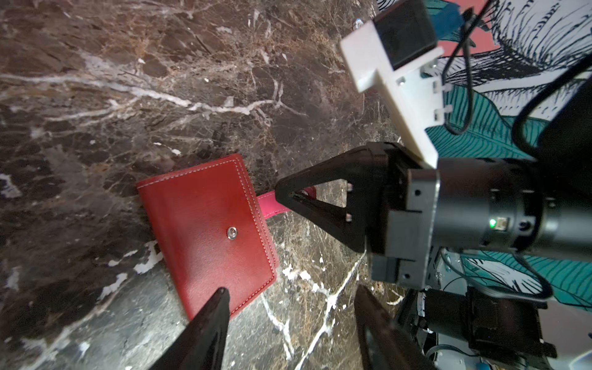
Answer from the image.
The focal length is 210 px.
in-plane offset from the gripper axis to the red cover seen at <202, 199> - Left by 6.3 cm, then up by 0.9 cm.
